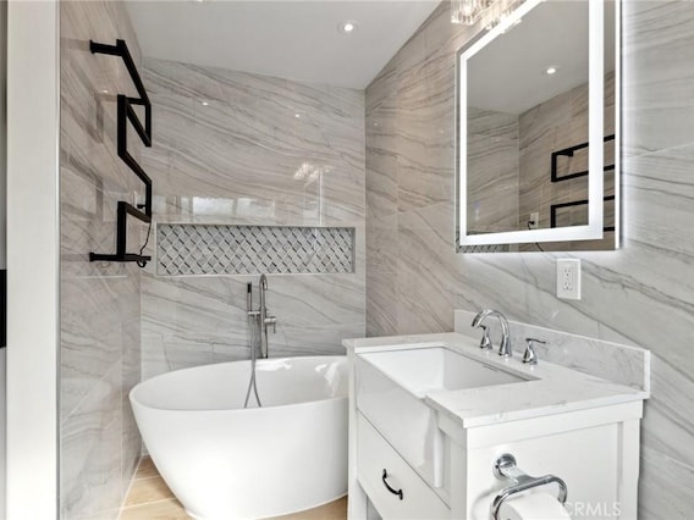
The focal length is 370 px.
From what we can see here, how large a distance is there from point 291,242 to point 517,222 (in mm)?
1690

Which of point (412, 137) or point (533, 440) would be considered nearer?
point (533, 440)

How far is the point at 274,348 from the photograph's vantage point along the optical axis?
8.50 ft

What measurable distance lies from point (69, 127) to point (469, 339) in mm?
1640

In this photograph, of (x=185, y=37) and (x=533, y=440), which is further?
(x=185, y=37)

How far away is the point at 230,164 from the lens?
251cm

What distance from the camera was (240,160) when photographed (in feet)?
8.32

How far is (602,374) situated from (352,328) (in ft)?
6.02

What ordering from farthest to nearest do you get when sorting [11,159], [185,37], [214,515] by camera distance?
[185,37], [214,515], [11,159]

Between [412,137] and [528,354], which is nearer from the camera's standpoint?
[528,354]

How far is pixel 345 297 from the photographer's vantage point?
2.77 meters

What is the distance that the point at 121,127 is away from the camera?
4.69ft

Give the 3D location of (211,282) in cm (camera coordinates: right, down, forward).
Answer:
(-91, 15, 248)

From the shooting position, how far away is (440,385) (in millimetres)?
1463

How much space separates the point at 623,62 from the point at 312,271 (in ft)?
6.92

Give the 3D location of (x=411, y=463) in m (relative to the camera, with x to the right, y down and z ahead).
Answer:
(0.17, 0.56, 1.03)

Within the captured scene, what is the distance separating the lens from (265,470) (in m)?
1.66

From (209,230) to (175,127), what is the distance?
2.28ft

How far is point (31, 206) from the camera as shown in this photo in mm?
1017

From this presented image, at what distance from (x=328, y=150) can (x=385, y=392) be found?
201cm

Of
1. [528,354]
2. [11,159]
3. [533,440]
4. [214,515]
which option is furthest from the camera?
[214,515]

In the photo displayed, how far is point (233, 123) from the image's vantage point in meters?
2.53

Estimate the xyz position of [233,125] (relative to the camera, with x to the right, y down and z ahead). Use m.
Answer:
(-0.78, -0.92, 2.53)
